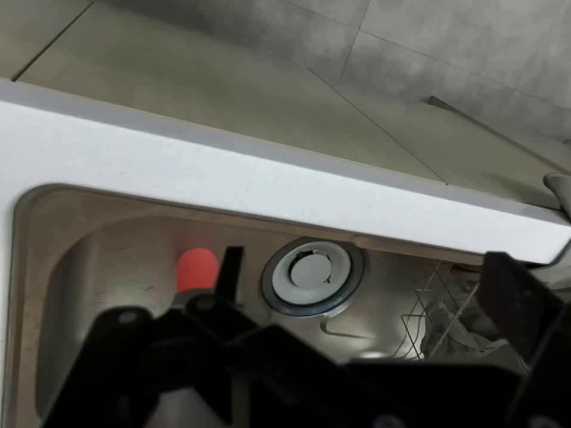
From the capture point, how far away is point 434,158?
2.111 feet

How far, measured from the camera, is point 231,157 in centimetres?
36.1

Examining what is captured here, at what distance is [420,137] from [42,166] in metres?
0.610

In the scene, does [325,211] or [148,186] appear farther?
[325,211]

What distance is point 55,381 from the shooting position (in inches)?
23.13

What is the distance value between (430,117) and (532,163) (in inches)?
9.94

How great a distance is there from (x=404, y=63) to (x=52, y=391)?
3.940 feet

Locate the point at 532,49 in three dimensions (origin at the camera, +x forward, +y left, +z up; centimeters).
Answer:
(139.5, -78.3, 52.3)

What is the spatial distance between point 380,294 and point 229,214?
1.642ft

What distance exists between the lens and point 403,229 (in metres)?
0.452

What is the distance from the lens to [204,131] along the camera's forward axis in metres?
0.368

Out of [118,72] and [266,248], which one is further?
[266,248]

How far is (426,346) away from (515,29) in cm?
110.6

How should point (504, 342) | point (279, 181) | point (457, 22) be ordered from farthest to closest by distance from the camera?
point (457, 22) > point (504, 342) > point (279, 181)

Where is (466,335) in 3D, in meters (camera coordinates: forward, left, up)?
(0.648, -0.269, -0.181)

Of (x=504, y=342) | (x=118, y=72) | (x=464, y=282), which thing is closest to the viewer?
(x=118, y=72)

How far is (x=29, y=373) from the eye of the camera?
0.447 metres

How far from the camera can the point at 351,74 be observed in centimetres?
127.6

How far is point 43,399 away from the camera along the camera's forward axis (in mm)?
519

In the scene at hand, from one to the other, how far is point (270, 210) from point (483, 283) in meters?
0.256

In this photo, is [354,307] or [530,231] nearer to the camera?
[530,231]

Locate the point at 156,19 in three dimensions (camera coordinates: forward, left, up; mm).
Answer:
(1037, 306, 461)

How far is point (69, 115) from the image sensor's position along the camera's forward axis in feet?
1.022
